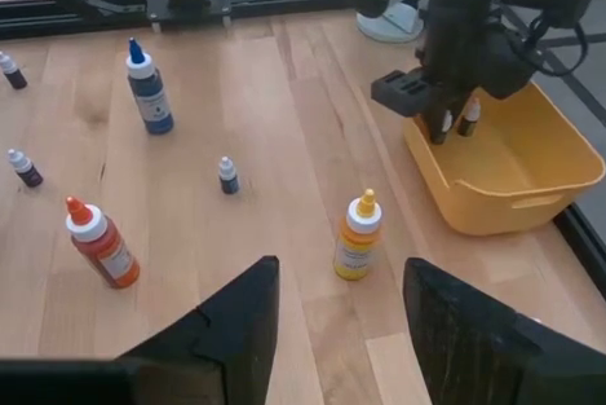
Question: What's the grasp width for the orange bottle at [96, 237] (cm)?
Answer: Approximately 3.3 cm.

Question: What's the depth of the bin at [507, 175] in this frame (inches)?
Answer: The depth is 19.0 in.

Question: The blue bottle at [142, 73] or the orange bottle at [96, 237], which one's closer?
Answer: The orange bottle.

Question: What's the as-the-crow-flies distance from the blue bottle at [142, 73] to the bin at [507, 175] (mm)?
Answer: I'd say 423 mm.

